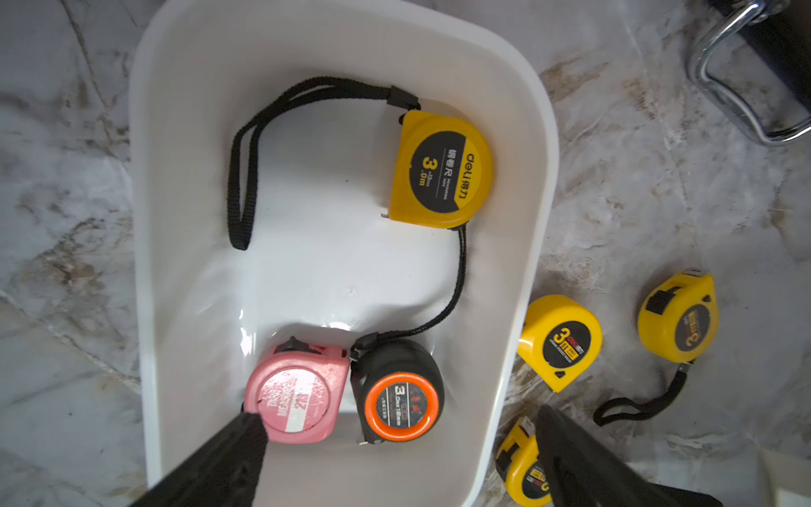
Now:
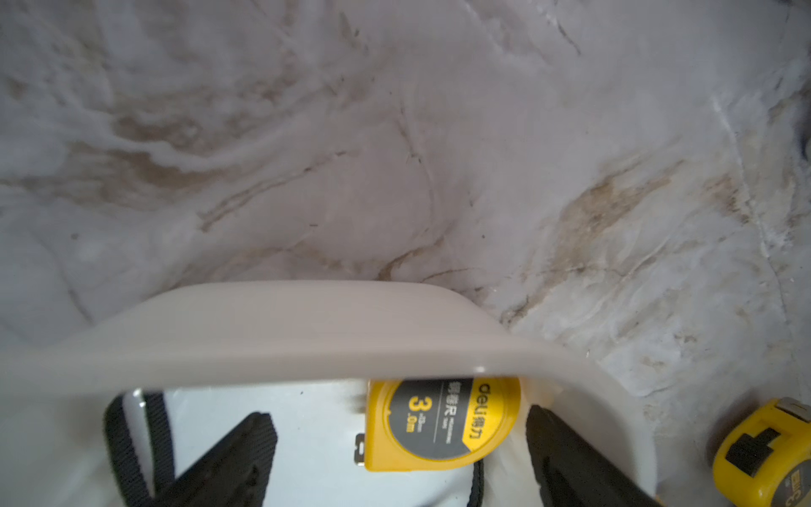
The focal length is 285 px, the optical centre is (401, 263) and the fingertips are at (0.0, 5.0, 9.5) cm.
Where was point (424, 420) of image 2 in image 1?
[431, 177]
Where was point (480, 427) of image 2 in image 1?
[466, 189]
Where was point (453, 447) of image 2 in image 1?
[448, 204]
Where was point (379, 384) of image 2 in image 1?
[405, 140]
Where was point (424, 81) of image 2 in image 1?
out of view
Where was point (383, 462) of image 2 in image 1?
[401, 210]
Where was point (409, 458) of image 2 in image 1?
[419, 207]
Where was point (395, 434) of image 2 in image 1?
[412, 186]
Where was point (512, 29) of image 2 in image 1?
out of view
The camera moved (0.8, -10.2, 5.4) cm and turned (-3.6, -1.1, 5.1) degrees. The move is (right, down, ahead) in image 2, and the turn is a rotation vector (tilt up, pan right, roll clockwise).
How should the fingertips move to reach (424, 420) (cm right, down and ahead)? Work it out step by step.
Match in image 1: (431, 177)
Lens distortion: small
Corrected for the turn = (431, 177) rotated by (3.6, 1.1, -5.1) degrees = (428, 154)
Parallax in y = 154 - 420 = -266 px
Pixels from centre = 154 - 263 = -109 px
Depth = (focal length * move down - pixels from centre * move ahead) / parallax = (285 * (-10.2) - (-109) * 5.4) / (-266) = (-2907 - (-588.6)) / (-266) = -2318.4 / (-266) = 8.7 cm
Right of the camera: about 0.7 cm
Down from the camera: about 4.5 cm
From the fingertips = (right, down, depth) - fingertips = (0.7, 4.5, 8.7) - (0.0, 5.0, 9.5) = (0.7, -0.5, -0.8) cm
Between the fingers? yes
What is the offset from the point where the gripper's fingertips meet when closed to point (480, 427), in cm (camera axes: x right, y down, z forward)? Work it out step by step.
Match in image 1: (466, 189)
Lens distortion: small
Corrected for the turn = (466, 189) rotated by (3.6, 1.1, -5.1) degrees = (465, 163)
Parallax in y = 163 - 427 = -264 px
Pixels from centre = 163 - 263 = -100 px
Depth = (focal length * move down - pixels from centre * move ahead) / parallax = (285 * (-10.2) - (-100) * 5.4) / (-264) = (-2907 - (-540)) / (-264) = -2367 / (-264) = 9.0 cm
Right of the camera: about 2.5 cm
Down from the camera: about 4.8 cm
From the fingertips = (right, down, depth) - fingertips = (2.5, 4.8, 9.0) - (0.0, 5.0, 9.5) = (2.5, -0.2, -0.5) cm
Between the fingers? maybe
